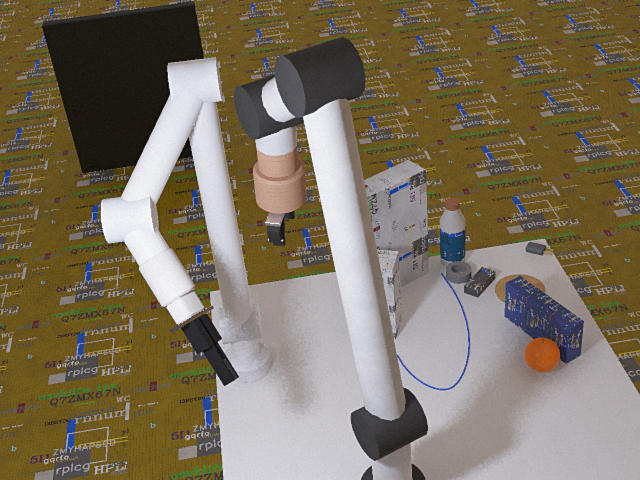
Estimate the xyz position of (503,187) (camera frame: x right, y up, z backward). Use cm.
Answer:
(67.9, 19.4, -341.1)

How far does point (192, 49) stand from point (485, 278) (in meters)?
2.004

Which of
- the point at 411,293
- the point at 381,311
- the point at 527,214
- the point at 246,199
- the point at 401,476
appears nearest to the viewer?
the point at 381,311

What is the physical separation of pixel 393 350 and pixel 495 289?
63.2cm

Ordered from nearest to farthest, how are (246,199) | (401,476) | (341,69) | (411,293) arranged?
(341,69) → (401,476) → (411,293) → (246,199)

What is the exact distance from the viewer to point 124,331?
115.12 inches

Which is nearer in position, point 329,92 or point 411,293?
point 329,92

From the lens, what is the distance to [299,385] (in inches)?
68.34

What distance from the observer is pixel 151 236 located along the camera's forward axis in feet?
4.502

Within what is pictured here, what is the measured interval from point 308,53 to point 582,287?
1.978 meters

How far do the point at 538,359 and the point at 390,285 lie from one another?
0.992 feet

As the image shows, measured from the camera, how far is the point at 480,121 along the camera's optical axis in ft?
12.594

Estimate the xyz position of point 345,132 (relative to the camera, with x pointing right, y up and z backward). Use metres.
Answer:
(0.033, 0.139, -1.190)

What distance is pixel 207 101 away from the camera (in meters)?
1.408

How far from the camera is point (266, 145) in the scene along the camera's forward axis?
4.460ft

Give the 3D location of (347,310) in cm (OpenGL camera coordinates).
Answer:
(3.9, -10.0, -130.5)

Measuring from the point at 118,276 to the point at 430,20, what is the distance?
7.859ft

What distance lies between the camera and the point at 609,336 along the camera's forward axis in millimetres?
2705

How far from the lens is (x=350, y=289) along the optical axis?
1.280 m

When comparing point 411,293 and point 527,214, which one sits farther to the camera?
point 527,214

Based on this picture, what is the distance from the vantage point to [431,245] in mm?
3154

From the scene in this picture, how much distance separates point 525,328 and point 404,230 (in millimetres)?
309

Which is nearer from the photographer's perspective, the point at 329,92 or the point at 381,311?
the point at 329,92
